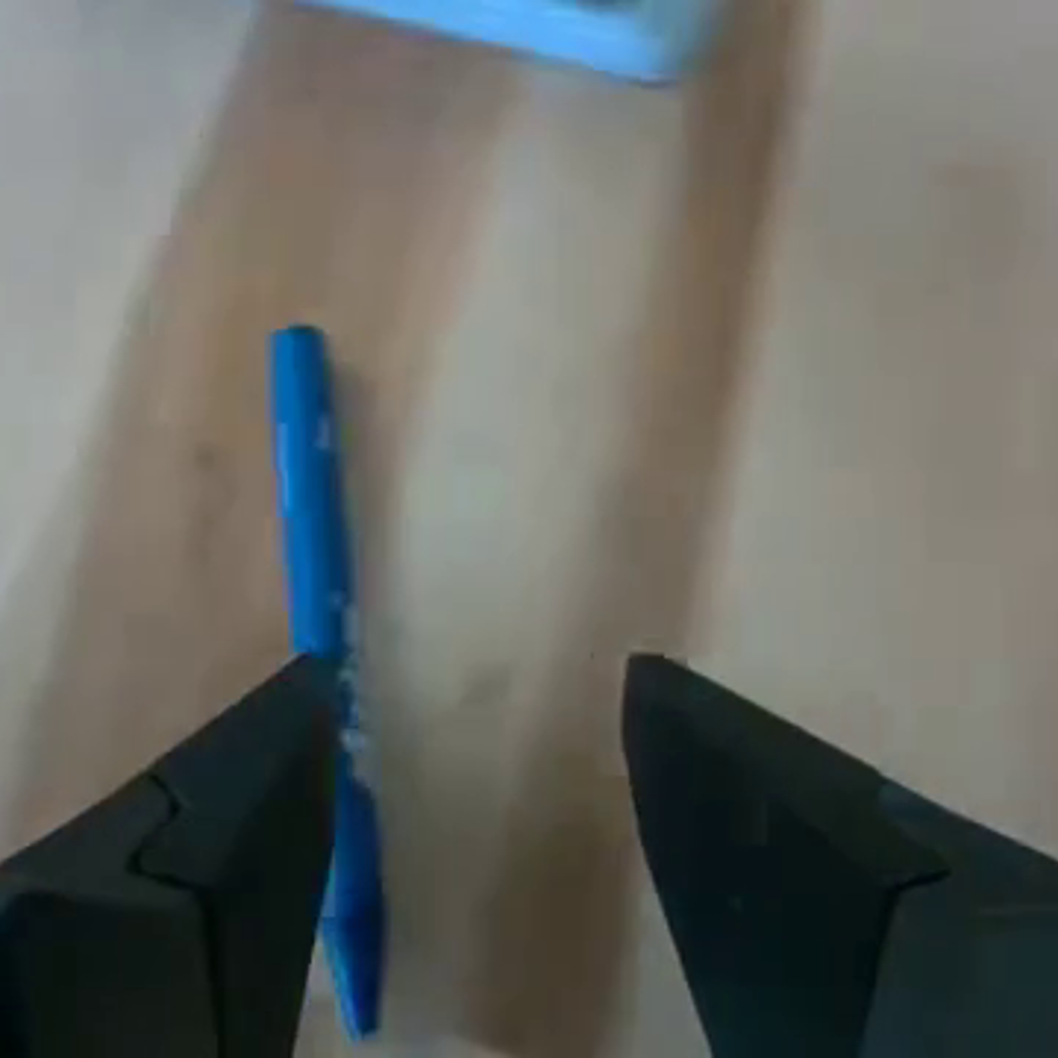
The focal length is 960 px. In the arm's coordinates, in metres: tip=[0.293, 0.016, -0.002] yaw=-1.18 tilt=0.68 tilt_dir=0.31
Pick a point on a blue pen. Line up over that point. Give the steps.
Blue pen: pixel (312, 592)
Spot straight below the gripper: (487, 716)
Offset right in the image ≈ -0.022 m
Offset up in the image ≈ 0.015 m
Image right, in the arm's axes = (cos(yaw), sin(yaw)) = (cos(-1.18), sin(-1.18)) = (0.381, -0.925)
Image up, in the arm's axes = (-sin(yaw), cos(yaw)) = (0.925, 0.381)
Move = offset right × image right + offset up × image up = -0.022 × (0.381, -0.925) + 0.015 × (0.925, 0.381) = (0.005, 0.026) m
Goal = tip + move = (0.293, 0.016) + (0.005, 0.026) = (0.298, 0.042) m
Distance to move = √(0.005² + 0.026²) = 0.026 m
Lined up before moving (within 0.02 m)? 0.026 ≥ 0.02, so no
